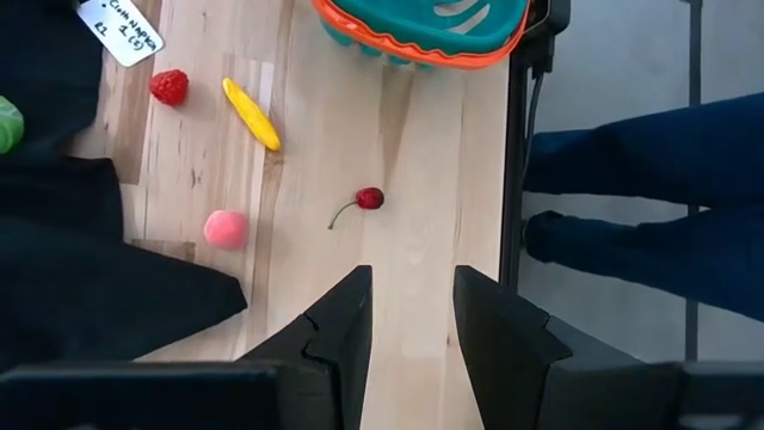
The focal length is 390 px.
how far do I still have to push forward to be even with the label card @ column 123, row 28 221 mm
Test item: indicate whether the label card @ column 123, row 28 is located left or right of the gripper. left
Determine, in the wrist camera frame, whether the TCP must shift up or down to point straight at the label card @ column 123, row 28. up
